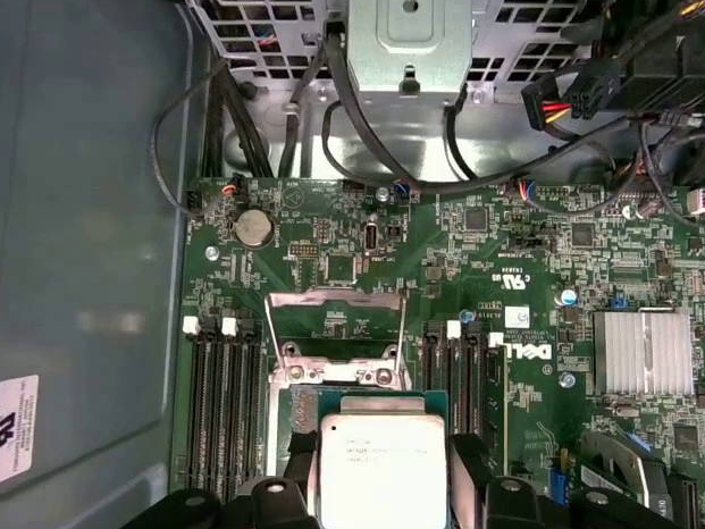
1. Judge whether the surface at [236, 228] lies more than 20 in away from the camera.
no
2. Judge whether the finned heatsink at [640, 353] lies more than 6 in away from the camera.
yes
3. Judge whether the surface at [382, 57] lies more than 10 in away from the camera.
no
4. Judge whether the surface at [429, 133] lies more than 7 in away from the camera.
yes
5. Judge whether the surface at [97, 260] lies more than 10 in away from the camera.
no
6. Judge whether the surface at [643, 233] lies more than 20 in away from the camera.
no
